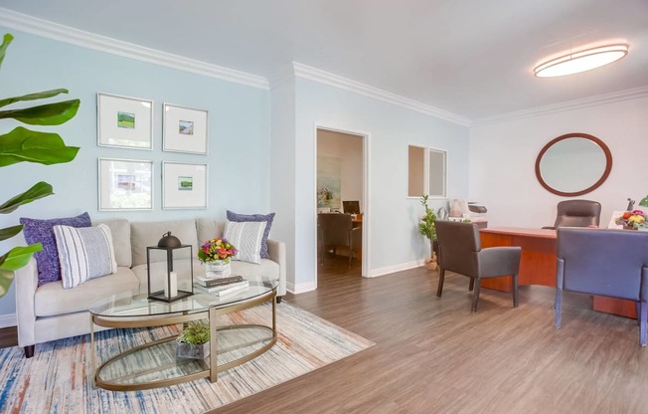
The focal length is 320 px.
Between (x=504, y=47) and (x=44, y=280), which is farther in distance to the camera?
(x=504, y=47)

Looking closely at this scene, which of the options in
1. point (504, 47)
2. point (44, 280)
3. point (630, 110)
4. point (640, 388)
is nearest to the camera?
point (640, 388)

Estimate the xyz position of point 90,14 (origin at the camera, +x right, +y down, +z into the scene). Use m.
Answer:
(-2.07, -1.71, 2.87)

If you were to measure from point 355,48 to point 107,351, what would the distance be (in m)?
3.53

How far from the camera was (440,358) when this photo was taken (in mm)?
2373

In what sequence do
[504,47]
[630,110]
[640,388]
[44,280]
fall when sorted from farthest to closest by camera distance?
[630,110] > [504,47] > [44,280] > [640,388]

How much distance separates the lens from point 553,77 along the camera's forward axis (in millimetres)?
4133

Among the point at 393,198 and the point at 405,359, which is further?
the point at 393,198

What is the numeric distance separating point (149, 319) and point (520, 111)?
652cm

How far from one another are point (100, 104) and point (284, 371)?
123 inches

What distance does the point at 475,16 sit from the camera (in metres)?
2.85

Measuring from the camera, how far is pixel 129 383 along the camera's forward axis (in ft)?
6.53

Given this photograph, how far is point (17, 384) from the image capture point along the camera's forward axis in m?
2.00

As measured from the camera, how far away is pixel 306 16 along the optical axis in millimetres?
2867

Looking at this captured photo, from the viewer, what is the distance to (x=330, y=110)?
4234mm

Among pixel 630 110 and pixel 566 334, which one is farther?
pixel 630 110

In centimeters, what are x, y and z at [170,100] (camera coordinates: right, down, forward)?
(-176, -122, 370)

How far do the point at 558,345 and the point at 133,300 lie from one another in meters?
3.23

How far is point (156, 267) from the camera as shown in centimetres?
293

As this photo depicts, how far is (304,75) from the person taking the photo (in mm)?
3959

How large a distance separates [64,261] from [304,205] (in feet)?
7.85

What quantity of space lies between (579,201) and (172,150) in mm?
5442

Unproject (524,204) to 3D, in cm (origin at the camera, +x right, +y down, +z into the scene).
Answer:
(366, -5, 591)
